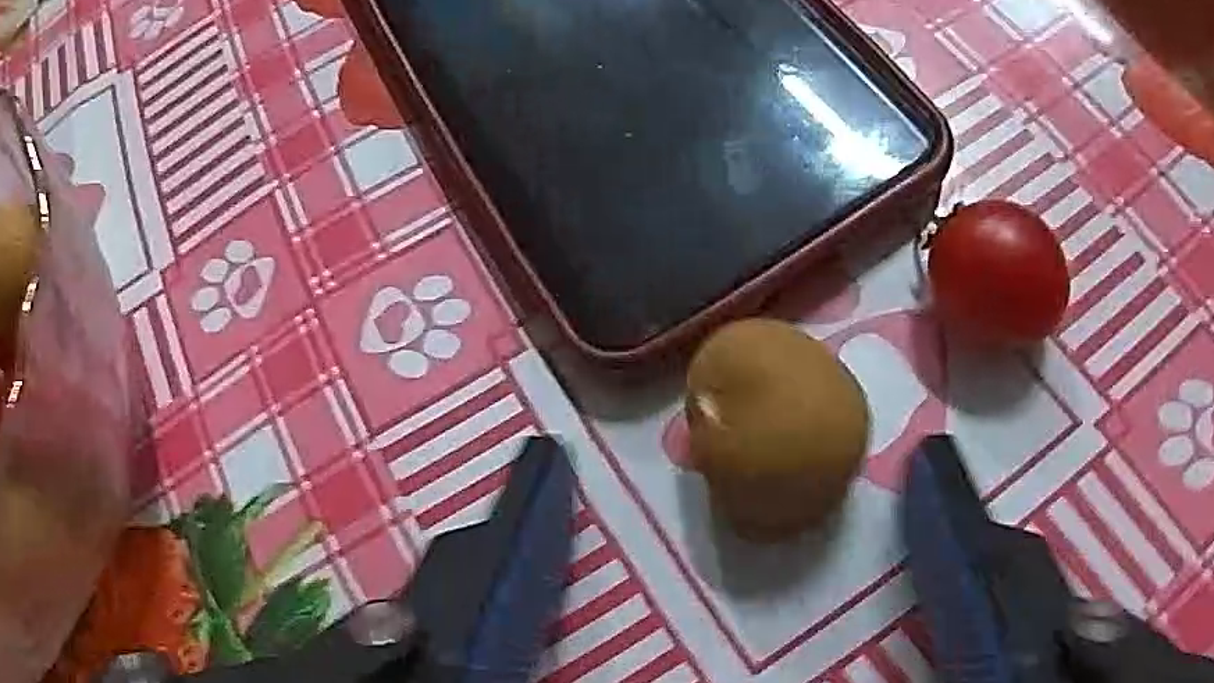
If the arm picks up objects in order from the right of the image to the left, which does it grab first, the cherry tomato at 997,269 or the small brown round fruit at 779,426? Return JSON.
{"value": "the cherry tomato"}
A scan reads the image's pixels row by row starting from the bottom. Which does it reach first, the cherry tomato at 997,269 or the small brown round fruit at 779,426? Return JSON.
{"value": "the small brown round fruit"}
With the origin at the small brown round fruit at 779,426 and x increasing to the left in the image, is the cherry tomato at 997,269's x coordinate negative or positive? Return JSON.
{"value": "negative"}
